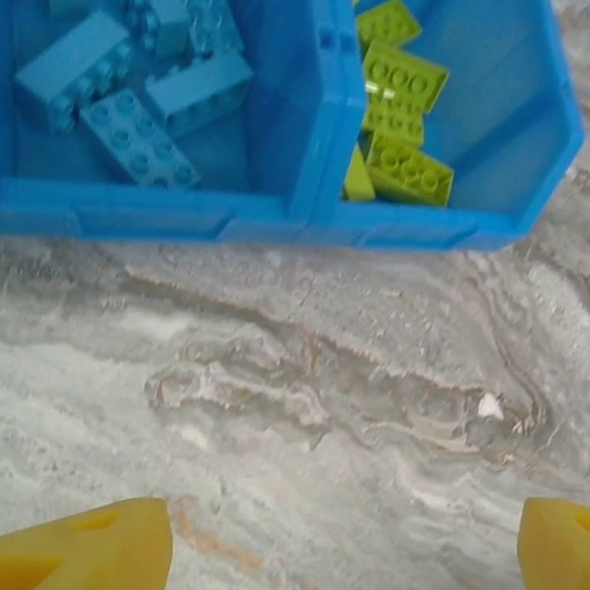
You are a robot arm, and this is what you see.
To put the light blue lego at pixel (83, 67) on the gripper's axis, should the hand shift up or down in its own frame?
up

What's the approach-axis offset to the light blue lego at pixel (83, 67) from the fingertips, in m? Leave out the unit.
0.231

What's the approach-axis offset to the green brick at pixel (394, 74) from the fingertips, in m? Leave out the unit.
0.349

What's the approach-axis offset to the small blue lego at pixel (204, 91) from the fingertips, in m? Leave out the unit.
0.254

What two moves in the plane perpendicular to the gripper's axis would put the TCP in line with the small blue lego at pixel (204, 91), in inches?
3.1 left, then 2.5 up

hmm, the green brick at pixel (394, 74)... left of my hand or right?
right

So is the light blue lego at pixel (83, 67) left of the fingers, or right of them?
left

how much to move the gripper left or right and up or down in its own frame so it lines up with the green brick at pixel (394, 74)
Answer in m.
0.036 right, then 0.071 up

